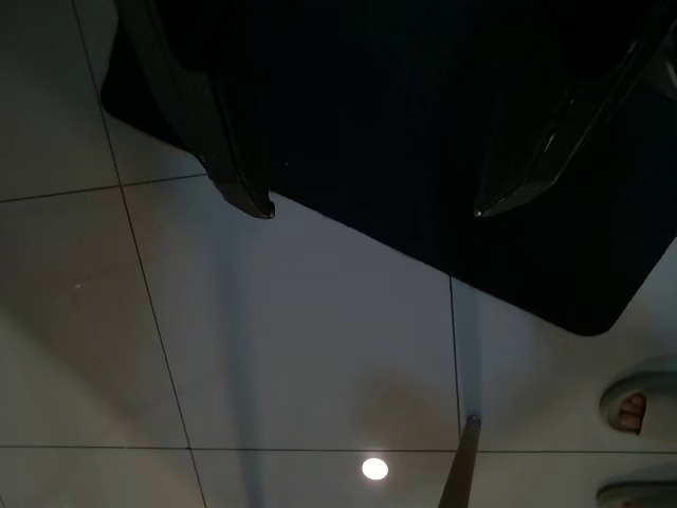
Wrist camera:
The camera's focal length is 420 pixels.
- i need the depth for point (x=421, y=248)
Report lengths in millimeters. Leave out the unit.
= 724
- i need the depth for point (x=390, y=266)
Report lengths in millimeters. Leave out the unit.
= 757
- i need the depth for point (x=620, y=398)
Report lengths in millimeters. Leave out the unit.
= 719
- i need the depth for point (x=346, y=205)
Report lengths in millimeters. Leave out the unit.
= 733
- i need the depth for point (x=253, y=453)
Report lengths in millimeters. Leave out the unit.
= 936
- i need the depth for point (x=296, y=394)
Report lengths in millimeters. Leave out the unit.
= 874
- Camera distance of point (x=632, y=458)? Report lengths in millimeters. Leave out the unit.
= 786
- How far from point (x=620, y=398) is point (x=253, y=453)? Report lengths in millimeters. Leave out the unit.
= 735
